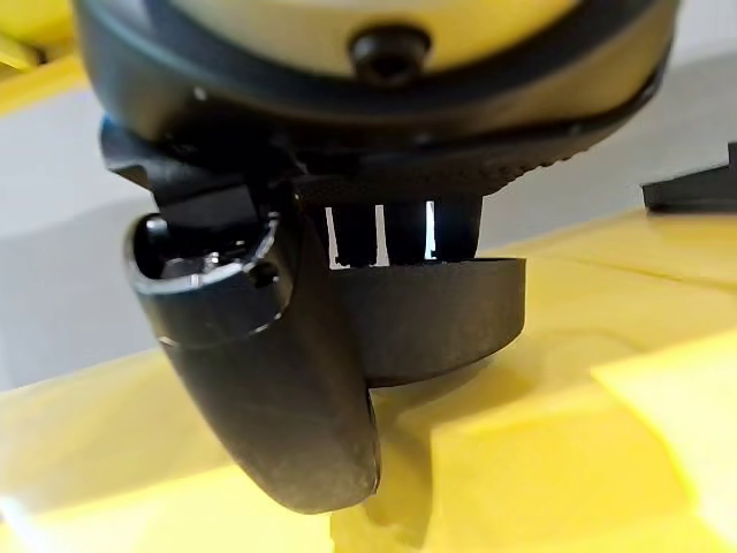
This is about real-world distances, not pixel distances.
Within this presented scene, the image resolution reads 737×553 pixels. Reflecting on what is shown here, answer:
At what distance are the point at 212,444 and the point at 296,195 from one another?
0.509ft

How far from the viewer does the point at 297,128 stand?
0.050 meters

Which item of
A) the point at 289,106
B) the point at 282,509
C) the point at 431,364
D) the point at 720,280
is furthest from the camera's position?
the point at 720,280

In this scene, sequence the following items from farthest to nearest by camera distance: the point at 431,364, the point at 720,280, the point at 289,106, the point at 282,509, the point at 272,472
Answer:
the point at 720,280
the point at 282,509
the point at 431,364
the point at 272,472
the point at 289,106

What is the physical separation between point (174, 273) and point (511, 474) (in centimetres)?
10.9

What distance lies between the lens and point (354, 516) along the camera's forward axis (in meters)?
0.109

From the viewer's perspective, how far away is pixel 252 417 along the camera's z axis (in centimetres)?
6.1

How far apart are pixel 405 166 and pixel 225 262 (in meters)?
0.034

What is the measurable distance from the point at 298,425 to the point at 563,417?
101mm

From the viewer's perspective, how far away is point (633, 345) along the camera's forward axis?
14.4 cm

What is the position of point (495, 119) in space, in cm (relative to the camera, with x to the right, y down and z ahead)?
(1.9, -2.5, 5.2)

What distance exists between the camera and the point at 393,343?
8.3 cm

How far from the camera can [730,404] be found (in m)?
0.106

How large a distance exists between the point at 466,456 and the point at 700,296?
0.142 meters

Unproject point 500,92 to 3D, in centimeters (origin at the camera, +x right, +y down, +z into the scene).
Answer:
(1.9, -2.7, 4.8)

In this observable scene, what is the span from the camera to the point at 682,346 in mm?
135

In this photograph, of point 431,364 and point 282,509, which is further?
point 282,509

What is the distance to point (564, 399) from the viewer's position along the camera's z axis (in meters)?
0.127

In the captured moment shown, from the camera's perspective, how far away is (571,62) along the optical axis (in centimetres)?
4.5

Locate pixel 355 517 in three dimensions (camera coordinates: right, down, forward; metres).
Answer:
(-0.004, 0.072, 0.109)

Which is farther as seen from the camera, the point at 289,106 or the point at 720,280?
the point at 720,280

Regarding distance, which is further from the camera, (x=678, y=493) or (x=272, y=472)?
(x=678, y=493)

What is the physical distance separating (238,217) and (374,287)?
36 mm
